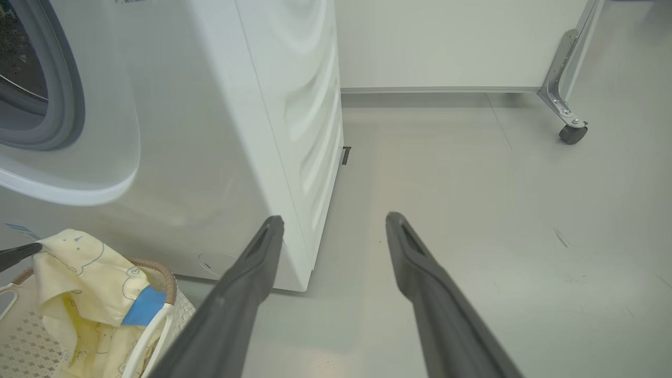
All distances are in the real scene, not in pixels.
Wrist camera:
The spot at pixel [626, 275] lies at a distance from the spot at pixel [609, 85] of about 82.1 cm.
The depth of the spot at pixel [448, 202] is 56.7 cm.
The Euclidean distance from the spot at pixel [448, 202] to the spot at pixel [353, 106] measures 48.8 cm.
